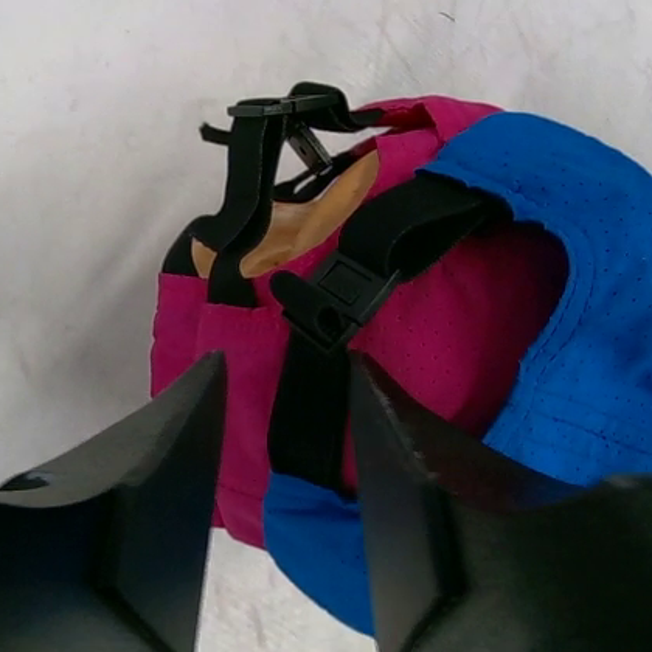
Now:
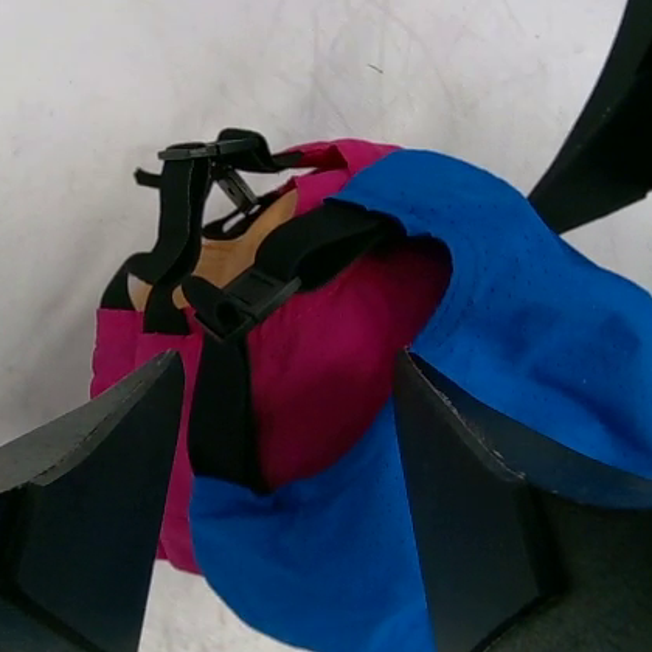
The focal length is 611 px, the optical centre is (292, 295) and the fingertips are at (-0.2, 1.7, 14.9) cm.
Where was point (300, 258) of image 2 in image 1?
[393, 243]
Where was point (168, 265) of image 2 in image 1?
[236, 231]
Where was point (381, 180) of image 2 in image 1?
[479, 149]
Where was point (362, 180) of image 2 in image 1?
[457, 148]
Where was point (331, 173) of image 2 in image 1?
[415, 133]
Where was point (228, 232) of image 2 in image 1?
[299, 194]
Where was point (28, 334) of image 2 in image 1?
[85, 292]
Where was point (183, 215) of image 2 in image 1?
[254, 176]
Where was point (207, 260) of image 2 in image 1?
[277, 226]
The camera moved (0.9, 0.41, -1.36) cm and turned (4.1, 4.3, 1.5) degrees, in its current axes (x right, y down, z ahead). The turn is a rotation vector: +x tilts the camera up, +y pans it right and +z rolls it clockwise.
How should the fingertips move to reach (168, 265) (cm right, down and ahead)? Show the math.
Same point in image 1: (236, 231)
Lens distortion: small
With the camera's turn undone = (236, 231) rotated by (-4.1, -4.3, -1.5) degrees = (189, 277)
Shift in x = 189 − 168 = 21 px
Pixels from centre = 189 − 292 = -103 px
Depth = (focal length × move right − pixels from centre × move ahead) / shift = (611 × 0.9 − (-103) × (-1.36)) / 21 = (549.9 − 140.08) / 21 = 409.82 / 21 = 19.5 cm
Right of the camera = (x − centre x) × depth / focal length = (168 − 292) × 19.5 / 611 = -4.0 cm
Down from the camera = (y − centre y) × depth / focal length = (265 − 295) × 19.5 / 611 = -1.0 cm
From the fingertips = (right, down, depth) − fingertips = (-4.0, -1.0, 19.5) − (-0.2, 1.7, 14.9) = (-3.8, -2.7, 4.6) cm
If I closed now, would that point be between the fingertips? no
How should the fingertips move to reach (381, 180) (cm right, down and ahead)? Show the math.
Same point in image 1: (479, 149)
Lens distortion: small
With the camera's turn undone = (479, 149) rotated by (-4.1, -4.3, -1.5) degrees = (424, 193)
Shift in x = 424 − 381 = 43 px
Pixels from centre = 424 − 292 = 132 px
Depth = (focal length × move right − pixels from centre × move ahead) / shift = (611 × 0.9 − 132 × (-1.36)) / 43 = (549.9 − (-179.52)) / 43 = 729.42 / 43 = 17.0 cm
Right of the camera = (x − centre x) × depth / focal length = (381 − 292) × 17.0 / 611 = 2.5 cm
Down from the camera = (y − centre y) × depth / focal length = (180 − 295) × 17.0 / 611 = -3.2 cm
From the fingertips = (right, down, depth) − fingertips = (2.5, -3.2, 17.0) − (-0.2, 1.7, 14.9) = (2.7, -4.9, 2.1) cm
If I closed now, would that point be between the fingertips? no
